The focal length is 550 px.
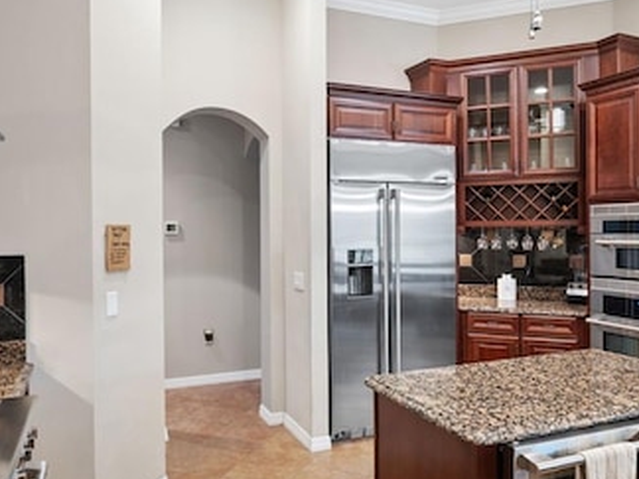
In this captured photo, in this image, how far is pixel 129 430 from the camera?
2.82 metres

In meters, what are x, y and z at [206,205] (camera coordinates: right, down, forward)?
(-1.10, -0.33, 5.25)

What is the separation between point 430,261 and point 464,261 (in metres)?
0.89

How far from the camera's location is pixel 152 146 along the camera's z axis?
117 inches

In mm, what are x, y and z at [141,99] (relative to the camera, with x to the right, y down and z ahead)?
(-953, -747, 2878)

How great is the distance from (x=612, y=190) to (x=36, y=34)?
3.62m

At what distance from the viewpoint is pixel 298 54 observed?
3.83 metres

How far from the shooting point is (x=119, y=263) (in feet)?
8.87

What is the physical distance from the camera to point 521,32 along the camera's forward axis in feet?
15.5

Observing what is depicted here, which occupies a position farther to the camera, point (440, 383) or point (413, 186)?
point (413, 186)

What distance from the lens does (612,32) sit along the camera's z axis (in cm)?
456

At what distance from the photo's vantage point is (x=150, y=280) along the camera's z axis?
296cm

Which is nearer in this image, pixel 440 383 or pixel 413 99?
pixel 440 383

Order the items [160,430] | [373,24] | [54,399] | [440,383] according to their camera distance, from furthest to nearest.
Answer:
[373,24]
[160,430]
[54,399]
[440,383]

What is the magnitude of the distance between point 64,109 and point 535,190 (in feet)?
11.8

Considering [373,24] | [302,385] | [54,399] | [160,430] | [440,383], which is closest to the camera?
[440,383]

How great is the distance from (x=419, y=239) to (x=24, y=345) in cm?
268

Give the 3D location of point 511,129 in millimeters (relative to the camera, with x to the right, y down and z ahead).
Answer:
(1510, -878, 4407)

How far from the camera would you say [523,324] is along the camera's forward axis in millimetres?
4083

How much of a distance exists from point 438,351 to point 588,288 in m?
1.15

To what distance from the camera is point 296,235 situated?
3.89m

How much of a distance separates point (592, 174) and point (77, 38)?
11.3 feet
